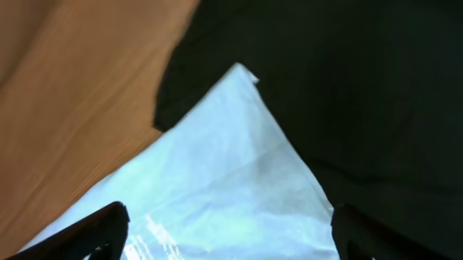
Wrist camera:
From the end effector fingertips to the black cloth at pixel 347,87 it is 0.25 m.
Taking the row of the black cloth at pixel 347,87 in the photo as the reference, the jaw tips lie below it.
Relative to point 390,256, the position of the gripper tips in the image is higher.
